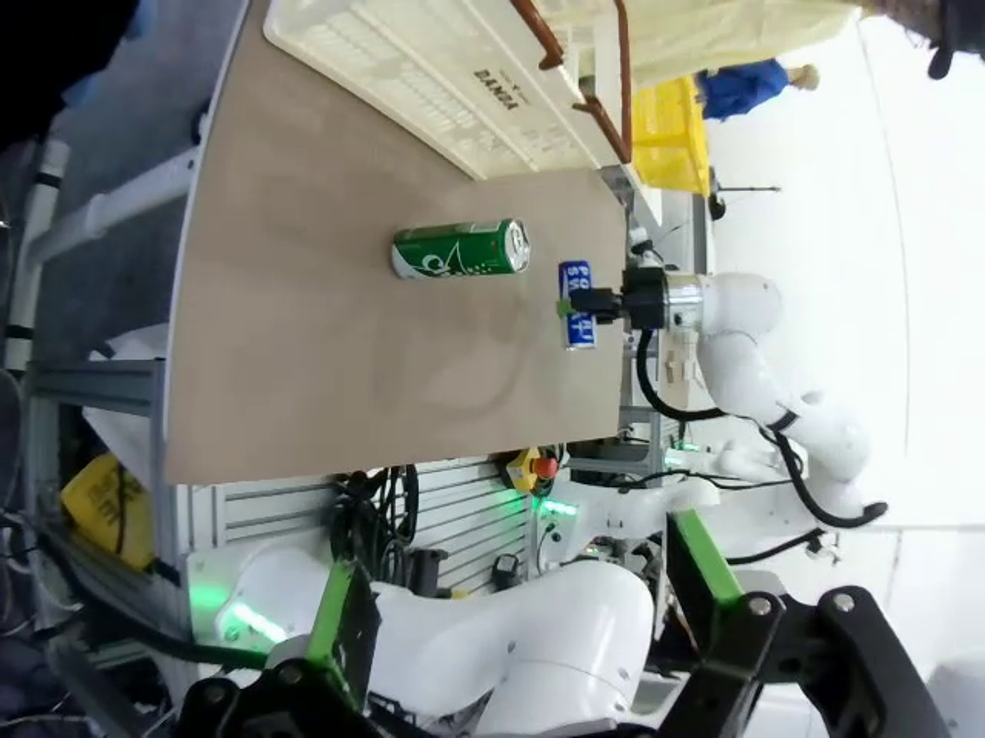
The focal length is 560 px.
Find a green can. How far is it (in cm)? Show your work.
Position in the image: (460, 249)
Edges: (390, 256), (530, 245)
Size in pixels = √((530 - 390)² + (256 - 245)²) = 140 px
True size ≈ 14.1 cm
Depth = focal length × true size / size in pixels = 560 × 14.1 / 140 = 56.4 cm
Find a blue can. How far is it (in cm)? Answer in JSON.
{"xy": [579, 332], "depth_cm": 83.1}
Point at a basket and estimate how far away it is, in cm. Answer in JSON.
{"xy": [445, 79], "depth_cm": 45.3}
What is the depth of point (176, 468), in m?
0.346
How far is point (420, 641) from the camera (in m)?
0.441
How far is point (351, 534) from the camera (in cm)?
64.5
